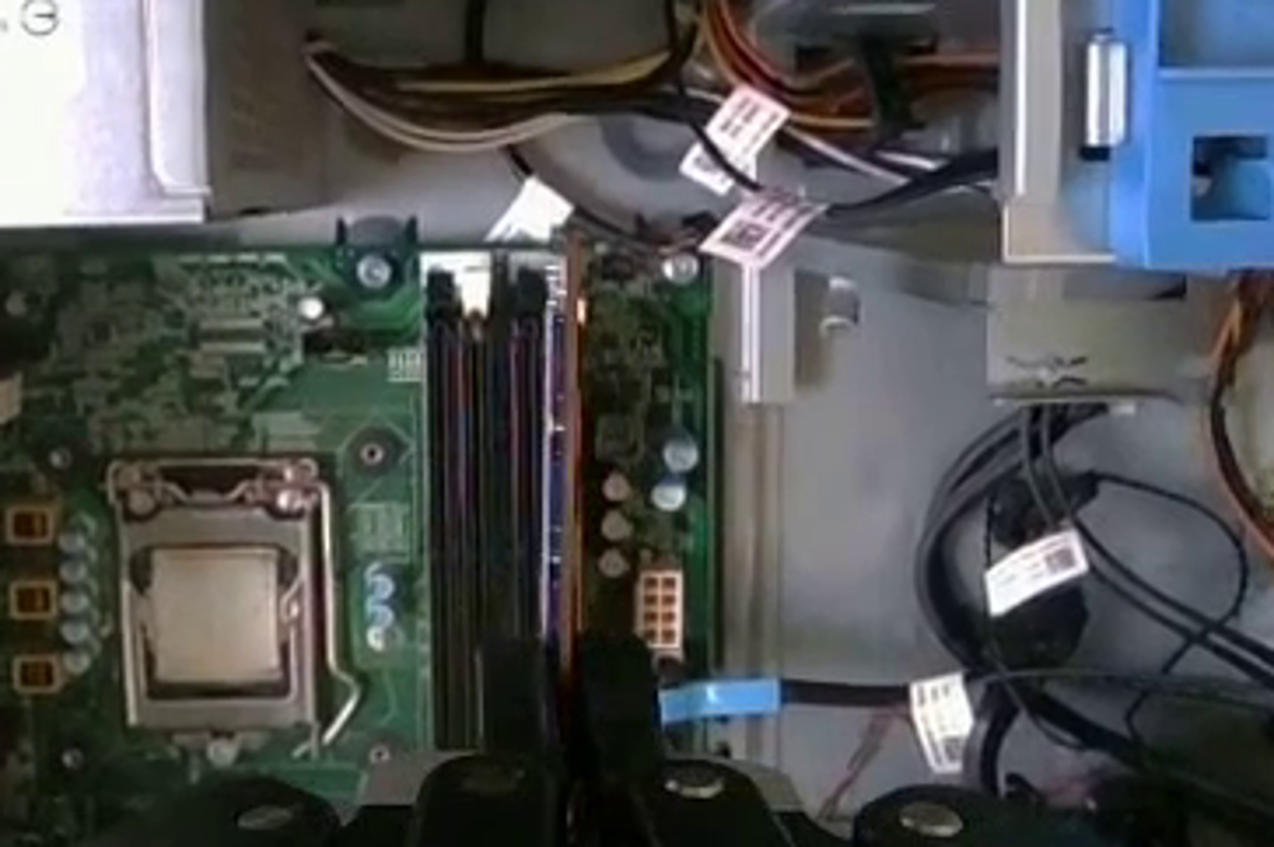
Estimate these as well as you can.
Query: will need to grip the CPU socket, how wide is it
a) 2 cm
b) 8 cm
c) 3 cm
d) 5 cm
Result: d
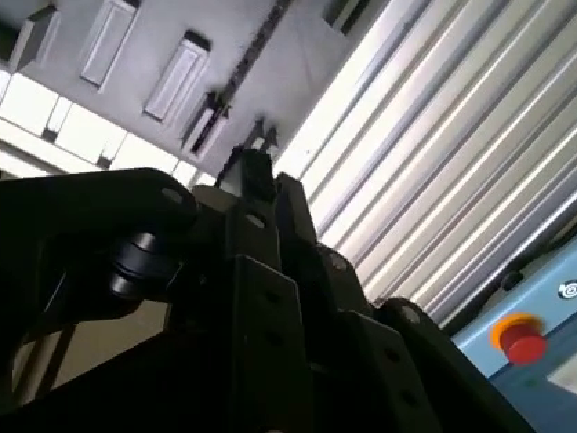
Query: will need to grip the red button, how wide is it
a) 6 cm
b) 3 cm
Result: b
